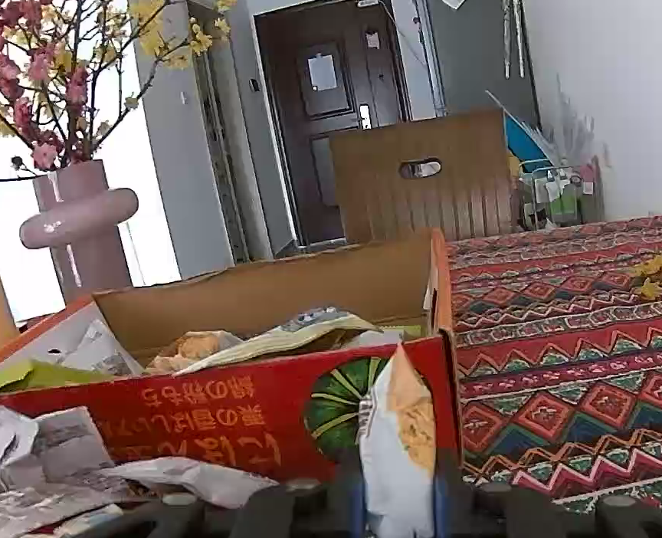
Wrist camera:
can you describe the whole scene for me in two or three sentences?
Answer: a gripper holds a white and orange packet in front of an open red cardboard box with wrappers and packets in it. the box sits on a table with a colorful patterned cloth, and there's a pink vase with pink and yellow blossoms on the left. behind the table you can see a wooden chair back, a dark brown door and a wire basket of stuff.
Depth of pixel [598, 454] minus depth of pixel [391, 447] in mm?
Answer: 119mm
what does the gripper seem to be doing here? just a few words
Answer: moving a small packet
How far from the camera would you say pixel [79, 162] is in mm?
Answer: 599mm
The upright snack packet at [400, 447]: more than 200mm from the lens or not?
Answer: no
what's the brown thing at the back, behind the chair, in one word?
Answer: door
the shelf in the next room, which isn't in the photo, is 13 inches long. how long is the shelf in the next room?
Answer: 13 inches
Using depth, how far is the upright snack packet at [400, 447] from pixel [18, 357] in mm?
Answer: 377mm
